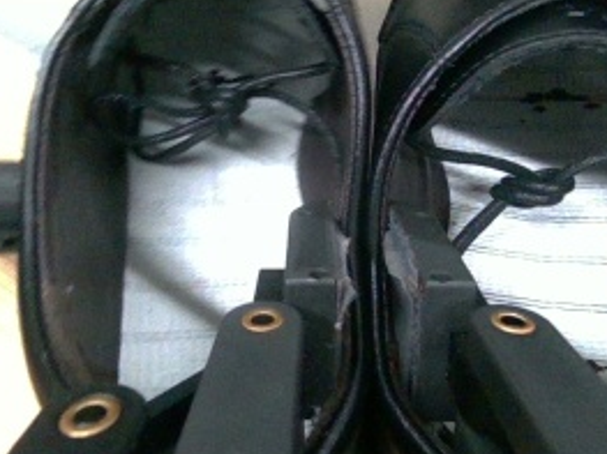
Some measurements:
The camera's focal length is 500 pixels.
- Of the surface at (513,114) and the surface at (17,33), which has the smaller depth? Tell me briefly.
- The surface at (513,114) is closer.
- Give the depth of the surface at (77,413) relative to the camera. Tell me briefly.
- 58 millimeters or so.
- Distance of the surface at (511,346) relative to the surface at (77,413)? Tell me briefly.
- The distance is about 54 millimeters.
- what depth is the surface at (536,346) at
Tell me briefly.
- Maybe 65 millimeters.
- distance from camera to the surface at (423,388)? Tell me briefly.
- 78 millimeters from the camera.
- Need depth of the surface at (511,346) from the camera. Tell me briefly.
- Looks like 65 millimeters.
